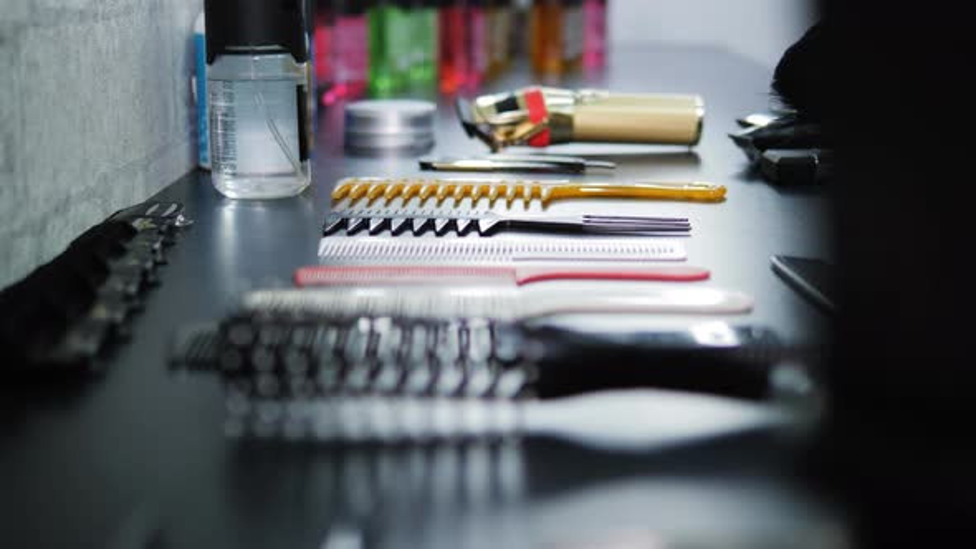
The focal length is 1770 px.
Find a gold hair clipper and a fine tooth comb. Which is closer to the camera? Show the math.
Gold hair clipper: at (581, 116), depth ≈ 112.7 cm
Fine tooth comb: at (490, 300), depth ≈ 74.1 cm
Depths: 74.1 < 112.7
Closer: fine tooth comb
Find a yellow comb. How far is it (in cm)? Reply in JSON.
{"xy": [518, 190], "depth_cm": 97.2}
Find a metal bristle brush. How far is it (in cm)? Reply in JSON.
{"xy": [483, 377], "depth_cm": 67.0}
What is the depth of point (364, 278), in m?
0.79
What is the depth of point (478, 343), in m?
0.69
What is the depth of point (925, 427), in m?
0.65
